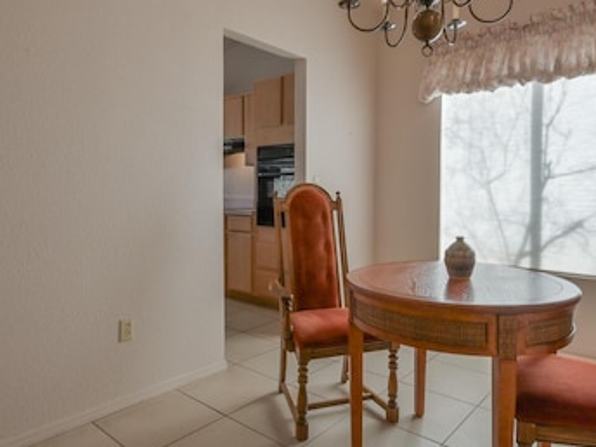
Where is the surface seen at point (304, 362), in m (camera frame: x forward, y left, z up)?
(1.89, -0.03, -0.62)

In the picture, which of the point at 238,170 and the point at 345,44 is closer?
the point at 345,44

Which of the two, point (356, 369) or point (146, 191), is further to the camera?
point (146, 191)

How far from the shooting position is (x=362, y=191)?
371 cm

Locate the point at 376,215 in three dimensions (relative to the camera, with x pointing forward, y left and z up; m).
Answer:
(3.84, -0.73, 0.08)

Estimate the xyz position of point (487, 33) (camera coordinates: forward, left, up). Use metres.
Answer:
(3.00, -1.40, 1.41)

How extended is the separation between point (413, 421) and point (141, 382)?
1.41 metres

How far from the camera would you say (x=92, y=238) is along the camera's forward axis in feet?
6.71

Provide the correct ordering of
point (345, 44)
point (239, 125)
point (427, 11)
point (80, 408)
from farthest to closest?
point (239, 125)
point (345, 44)
point (80, 408)
point (427, 11)

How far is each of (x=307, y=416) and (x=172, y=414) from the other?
2.21ft

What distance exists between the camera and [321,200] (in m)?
2.33

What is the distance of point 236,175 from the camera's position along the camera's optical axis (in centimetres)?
479

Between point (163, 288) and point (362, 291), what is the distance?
1280mm

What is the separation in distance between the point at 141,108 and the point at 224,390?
1603 millimetres

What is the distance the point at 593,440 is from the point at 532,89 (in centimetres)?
252

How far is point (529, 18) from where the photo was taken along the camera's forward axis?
2.85 meters

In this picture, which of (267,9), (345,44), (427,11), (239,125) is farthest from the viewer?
(239,125)

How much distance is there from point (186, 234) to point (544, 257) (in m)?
2.52

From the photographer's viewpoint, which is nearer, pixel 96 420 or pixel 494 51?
pixel 96 420

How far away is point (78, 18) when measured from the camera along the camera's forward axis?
1.92m

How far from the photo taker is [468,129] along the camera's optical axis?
329cm

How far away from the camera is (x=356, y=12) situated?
3.47 metres

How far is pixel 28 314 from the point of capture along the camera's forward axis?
1.86 m
